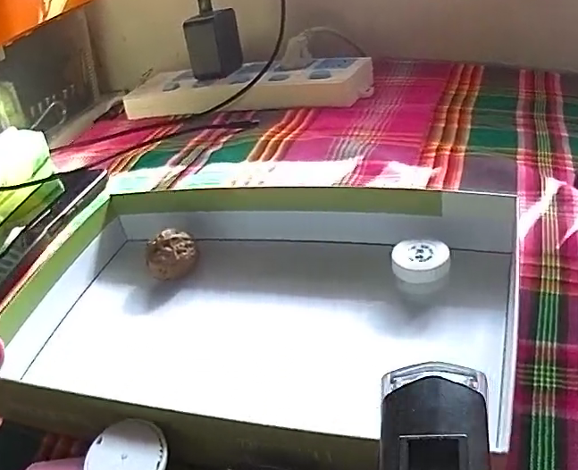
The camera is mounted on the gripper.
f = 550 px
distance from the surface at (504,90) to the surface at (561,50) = 0.095 metres.
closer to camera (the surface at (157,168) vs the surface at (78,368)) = The surface at (78,368).
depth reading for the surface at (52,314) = 0.285 metres.
